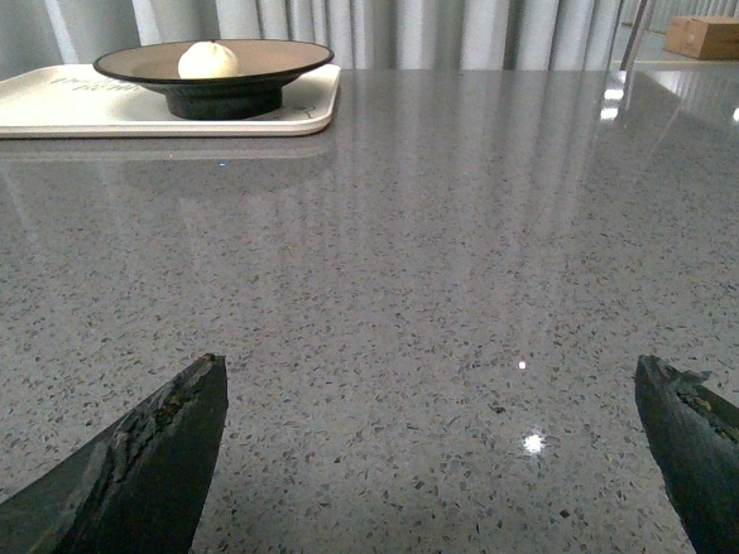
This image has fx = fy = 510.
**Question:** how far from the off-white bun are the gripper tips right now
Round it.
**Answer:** Around 44cm

